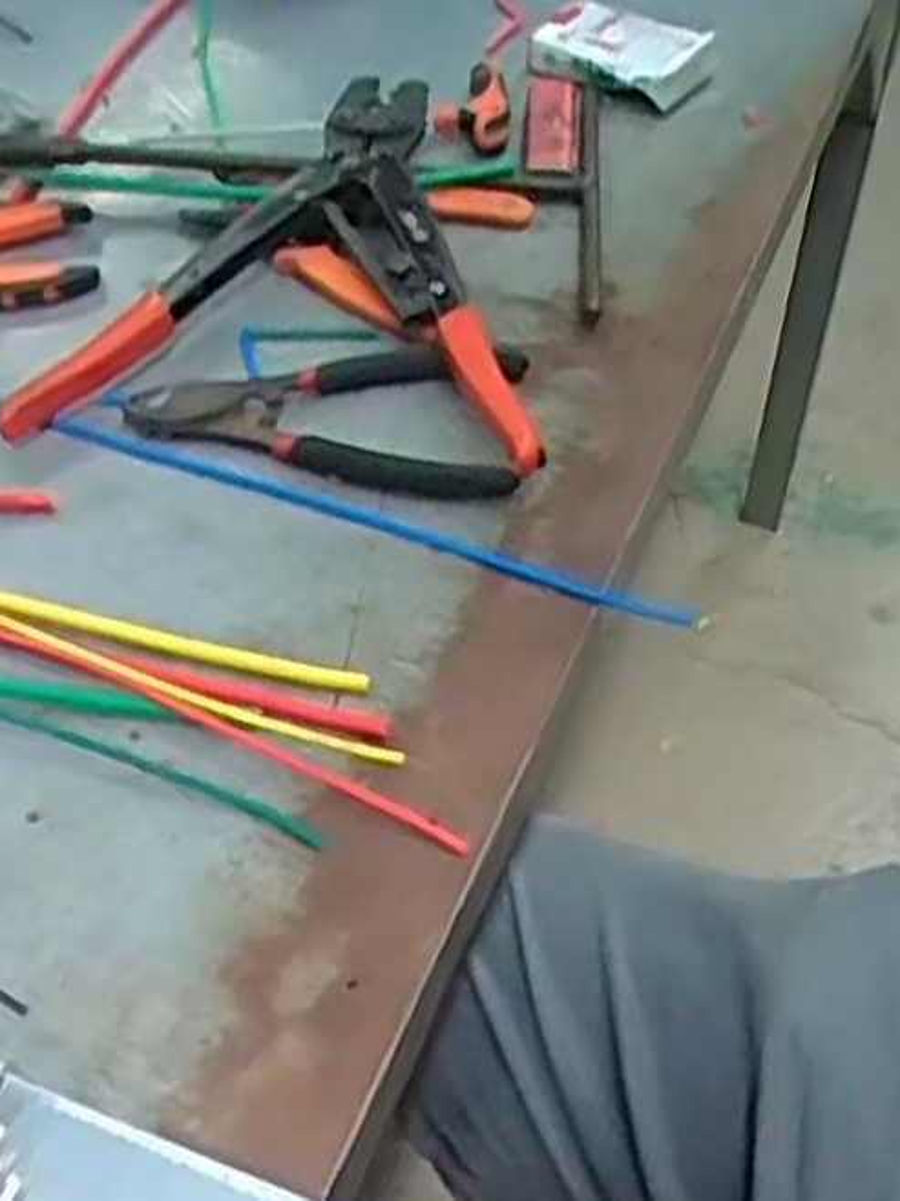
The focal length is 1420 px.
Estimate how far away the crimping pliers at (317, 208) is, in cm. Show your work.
Opposite edges: (0, 425), (535, 425)
Real span across the view ~ 23.6 cm
Span in pixels = 535 - 0 = 535 px
Distance = focal length * real span / span in pixels = 1420 * 23.6 / 535 = 62.6 cm
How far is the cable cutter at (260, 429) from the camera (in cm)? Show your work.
Opposite edges: (122, 419), (519, 476)
Real span across the view ~ 16.1 cm
Span in pixels = sqrt((519 - 122)**2 + (476 - 419)**2) = 401 px
Distance = focal length * real span / span in pixels = 1420 * 16.1 / 401 = 57.0 cm
